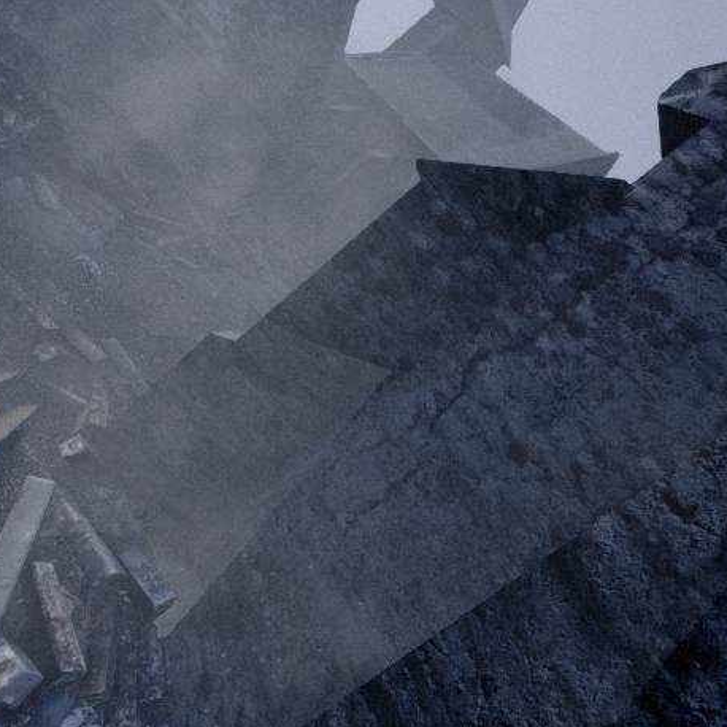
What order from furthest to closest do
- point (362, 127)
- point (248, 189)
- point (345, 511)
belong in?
point (362, 127)
point (248, 189)
point (345, 511)

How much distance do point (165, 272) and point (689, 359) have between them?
941 cm

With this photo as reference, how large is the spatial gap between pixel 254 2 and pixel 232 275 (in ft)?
31.6

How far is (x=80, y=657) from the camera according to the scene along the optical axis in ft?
13.4

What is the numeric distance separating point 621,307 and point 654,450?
1.15 metres

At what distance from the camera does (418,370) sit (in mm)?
4638

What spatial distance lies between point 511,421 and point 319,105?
18.2 metres

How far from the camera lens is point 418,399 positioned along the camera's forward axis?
14.9 ft

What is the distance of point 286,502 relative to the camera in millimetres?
4896

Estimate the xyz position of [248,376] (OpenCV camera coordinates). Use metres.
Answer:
(-1.09, 0.13, 5.04)

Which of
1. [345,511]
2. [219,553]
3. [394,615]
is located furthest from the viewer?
[219,553]

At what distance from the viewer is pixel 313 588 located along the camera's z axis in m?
4.41

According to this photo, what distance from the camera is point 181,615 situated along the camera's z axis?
505cm

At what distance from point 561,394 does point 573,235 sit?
1454mm

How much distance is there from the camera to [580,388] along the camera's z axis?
12.5 ft

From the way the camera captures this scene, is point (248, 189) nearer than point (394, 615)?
No

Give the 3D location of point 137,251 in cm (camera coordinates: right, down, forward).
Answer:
(-386, -195, 915)

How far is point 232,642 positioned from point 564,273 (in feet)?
14.2

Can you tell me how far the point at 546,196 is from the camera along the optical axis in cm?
426

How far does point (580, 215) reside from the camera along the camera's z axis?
4241mm

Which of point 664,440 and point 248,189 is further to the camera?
point 248,189

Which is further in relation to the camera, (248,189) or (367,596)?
(248,189)

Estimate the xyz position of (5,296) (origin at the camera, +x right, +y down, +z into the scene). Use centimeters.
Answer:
(-391, -75, 599)
